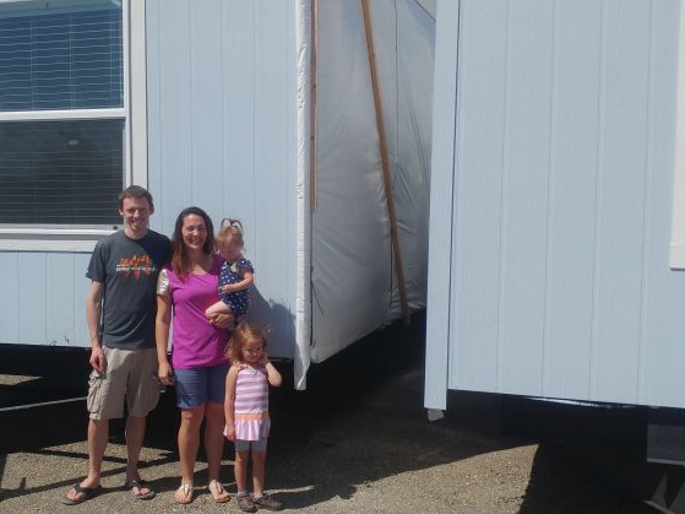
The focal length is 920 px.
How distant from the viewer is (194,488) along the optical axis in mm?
4352

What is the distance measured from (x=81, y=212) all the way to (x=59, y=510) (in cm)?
152

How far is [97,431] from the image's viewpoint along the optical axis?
4294mm

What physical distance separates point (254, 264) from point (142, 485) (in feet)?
3.93

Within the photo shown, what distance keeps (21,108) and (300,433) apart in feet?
7.90

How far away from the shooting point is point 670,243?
134 inches

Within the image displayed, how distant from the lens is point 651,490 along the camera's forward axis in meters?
3.64

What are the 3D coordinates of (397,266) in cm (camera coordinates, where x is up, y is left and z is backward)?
(-6, -35, -604)

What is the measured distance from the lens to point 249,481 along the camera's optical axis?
4.49m

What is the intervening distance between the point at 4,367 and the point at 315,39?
2.52 meters

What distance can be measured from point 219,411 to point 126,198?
1.09 meters

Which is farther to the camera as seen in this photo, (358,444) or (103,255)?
(358,444)

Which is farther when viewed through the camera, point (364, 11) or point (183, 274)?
point (364, 11)

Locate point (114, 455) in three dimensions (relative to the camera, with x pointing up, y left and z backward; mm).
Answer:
(-1098, 1261, -4970)

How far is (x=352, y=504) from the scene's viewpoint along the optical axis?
4.20 m

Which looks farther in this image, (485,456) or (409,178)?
(409,178)

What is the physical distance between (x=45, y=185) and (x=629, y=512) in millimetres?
3261

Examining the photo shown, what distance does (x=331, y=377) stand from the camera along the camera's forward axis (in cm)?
604

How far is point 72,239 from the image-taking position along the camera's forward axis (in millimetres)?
4691

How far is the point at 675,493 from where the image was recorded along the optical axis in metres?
3.51

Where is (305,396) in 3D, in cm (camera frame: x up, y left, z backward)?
(-92, 25, -604)

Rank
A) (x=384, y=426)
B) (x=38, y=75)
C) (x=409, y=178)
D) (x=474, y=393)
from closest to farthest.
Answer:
(x=474, y=393) < (x=38, y=75) < (x=384, y=426) < (x=409, y=178)

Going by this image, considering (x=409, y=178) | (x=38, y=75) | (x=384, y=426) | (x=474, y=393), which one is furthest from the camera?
(x=409, y=178)
